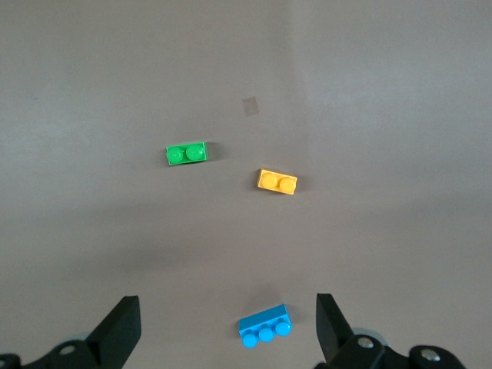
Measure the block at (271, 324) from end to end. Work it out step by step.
Physical size: about 9.4 cm
Endpoints: (240, 335), (289, 318)
Size in the image = sqrt((289 - 240)^2 + (335 - 318)^2) = 52 px
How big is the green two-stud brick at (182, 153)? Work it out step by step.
Physical size: about 6.4 cm
Endpoints: (166, 156), (206, 151)
Size in the image = sqrt((206 - 166)^2 + (156 - 151)^2) = 40 px
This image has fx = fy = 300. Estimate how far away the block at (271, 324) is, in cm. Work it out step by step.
Distance = focal length * physical size / size in the image = 300 * 9.4 / 52 = 54.2 cm
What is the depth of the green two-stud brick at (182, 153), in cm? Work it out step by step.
Distance = focal length * physical size / size in the image = 300 * 6.4 / 40 = 48.0 cm
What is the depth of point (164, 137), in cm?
52.7
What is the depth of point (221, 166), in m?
0.538
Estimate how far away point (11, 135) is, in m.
0.516
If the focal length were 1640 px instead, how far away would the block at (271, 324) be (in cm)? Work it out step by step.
Distance = focal length * physical size / size in the image = 1640 * 9.4 / 52 = 296.5 cm
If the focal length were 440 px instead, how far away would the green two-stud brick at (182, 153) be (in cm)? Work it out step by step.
Distance = focal length * physical size / size in the image = 440 * 6.4 / 40 = 70.4 cm
